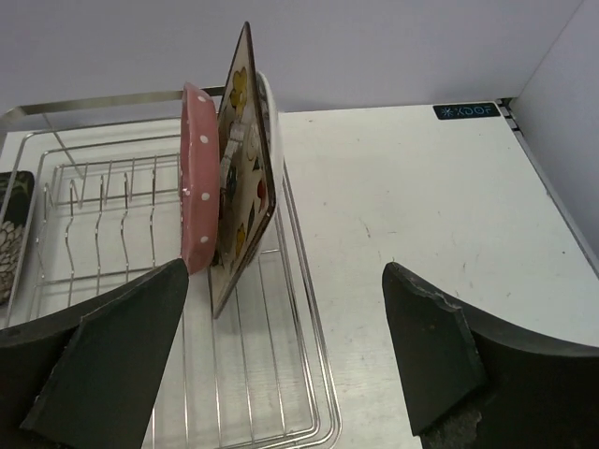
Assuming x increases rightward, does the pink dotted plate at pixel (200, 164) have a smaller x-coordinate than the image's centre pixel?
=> yes
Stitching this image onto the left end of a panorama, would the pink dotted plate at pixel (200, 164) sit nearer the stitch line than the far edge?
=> no
